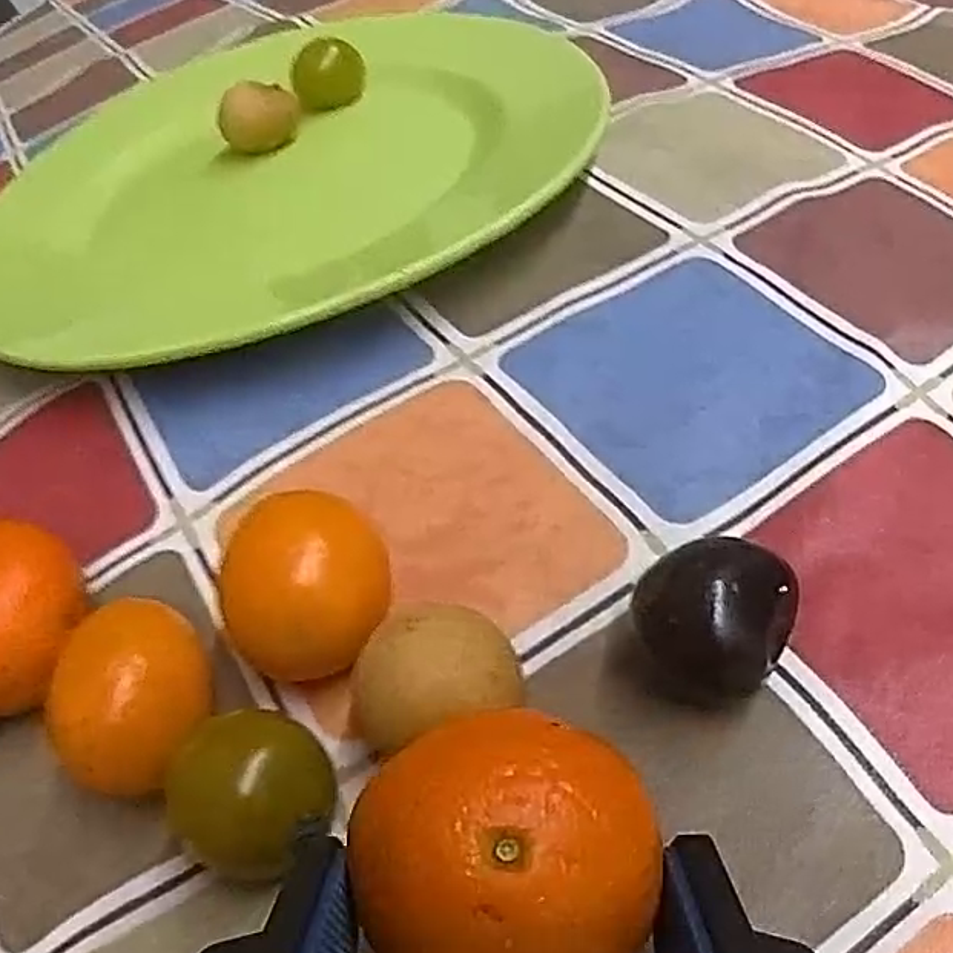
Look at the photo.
Q: In the picture, if the large orange located at 504,847 slid a little to the right, would the sideways gap between the large orange located at 504,847 and the dark fruit located at 717,605 widen?
A: no
Q: Nudge the green fruit located at 247,778 a little rightward in the picture: are the dark fruit located at 717,605 and the green fruit located at 247,778 then closer together or further apart?
A: closer together
Q: Would turning the camera left reduce the error in centring the green plate located at 137,244?
A: yes
Q: If this photo were flipped left-to-right, would the large orange located at 504,847 be to the right or left of the green fruit located at 247,778?
A: left
